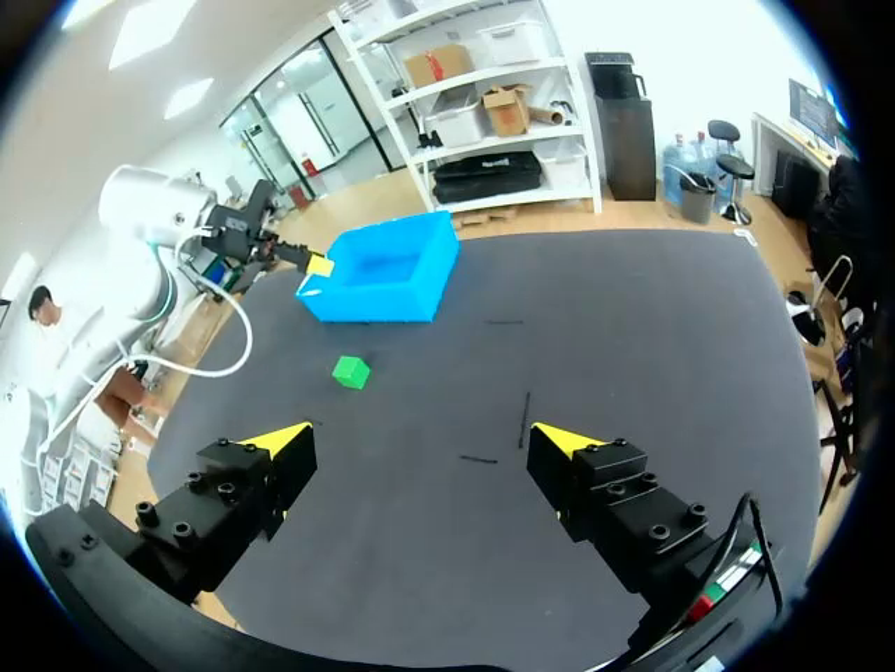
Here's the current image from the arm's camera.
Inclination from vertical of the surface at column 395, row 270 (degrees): 88
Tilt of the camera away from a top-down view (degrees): 43
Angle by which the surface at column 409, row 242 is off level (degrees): 85
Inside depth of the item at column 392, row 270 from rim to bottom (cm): 7
